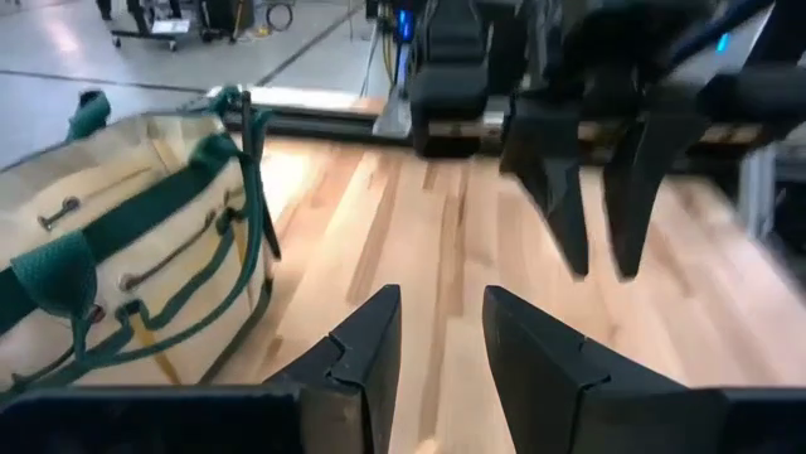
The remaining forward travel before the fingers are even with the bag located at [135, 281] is 3 inches.
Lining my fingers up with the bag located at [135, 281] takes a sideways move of 6 inches left.
